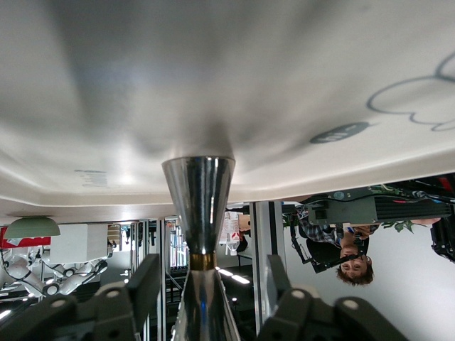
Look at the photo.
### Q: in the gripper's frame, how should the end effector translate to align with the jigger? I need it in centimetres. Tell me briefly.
Roughly 0.5 centimetres to the left and 6.1 centimetres up.

